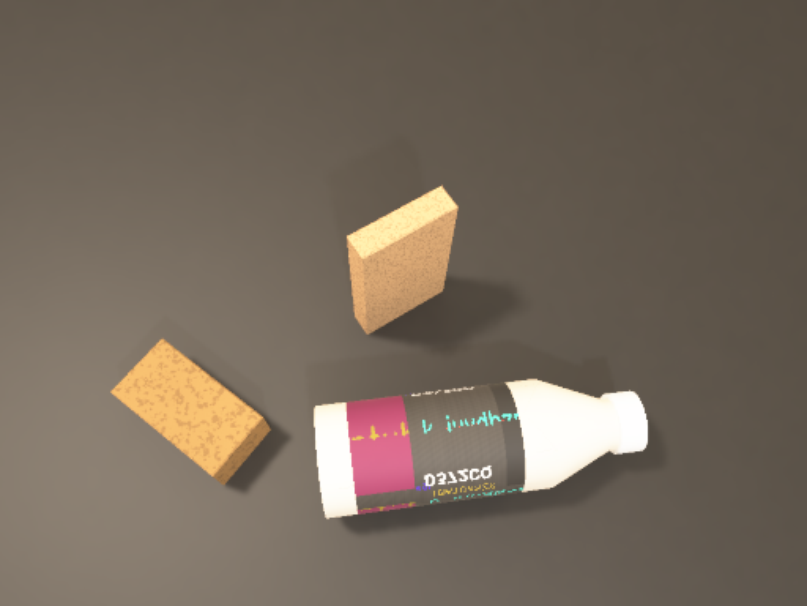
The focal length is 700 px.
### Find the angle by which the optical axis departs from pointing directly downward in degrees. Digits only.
24

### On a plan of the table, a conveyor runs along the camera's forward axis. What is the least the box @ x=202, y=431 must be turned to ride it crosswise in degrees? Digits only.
37

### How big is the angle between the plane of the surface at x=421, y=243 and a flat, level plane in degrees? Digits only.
90

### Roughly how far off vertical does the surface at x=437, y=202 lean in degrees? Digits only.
90

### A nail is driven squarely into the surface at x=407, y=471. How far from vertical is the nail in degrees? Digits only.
32

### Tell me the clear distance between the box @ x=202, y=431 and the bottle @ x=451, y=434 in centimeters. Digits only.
3

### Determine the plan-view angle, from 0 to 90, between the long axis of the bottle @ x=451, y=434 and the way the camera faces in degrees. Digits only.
79

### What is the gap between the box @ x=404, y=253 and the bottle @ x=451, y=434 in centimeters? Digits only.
5

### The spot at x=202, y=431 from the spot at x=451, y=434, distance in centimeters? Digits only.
12

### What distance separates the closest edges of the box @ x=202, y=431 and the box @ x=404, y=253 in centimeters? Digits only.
7

